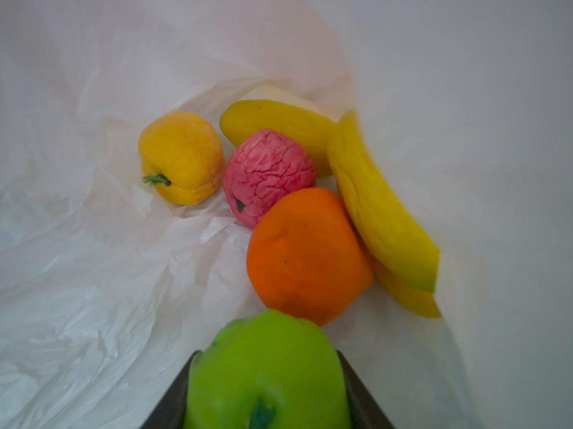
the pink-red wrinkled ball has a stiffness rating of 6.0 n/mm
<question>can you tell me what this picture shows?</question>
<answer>a gripper holds a round green item above some toy-looking fruit, including yellow, pink-red and orange pieces, lying on crinkly white plastic.</answer>
<question>Point (107, 213) is how far from the camera (meters)?</question>
<answer>The range from the camera to point (107, 213) is 0.191 m.</answer>
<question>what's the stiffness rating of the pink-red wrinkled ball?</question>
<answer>6.0 n/mm</answer>
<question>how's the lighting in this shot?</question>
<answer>soft and a bit dim</answer>
<question>Estimate the distance between the camera and the orange at pixel (305, 256). [meters]</question>
<answer>The distance between the lens and the orange at pixel (305, 256) is 0.127 m.</answer>
<question>Which has the larger depth value, the pink-red ball at pixel (265, 174) or point (331, 356)?</question>
<answer>Comparing the pink-red ball at pixel (265, 174) with point (331, 356), the object at greater depth is the pink-red ball at pixel (265, 174).</answer>
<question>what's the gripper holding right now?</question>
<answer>a round green fruit or vegetable</answer>
<question>Can you tell if point (89, 187) is more than 0.4 m away from the camera?</question>
<answer>no</answer>
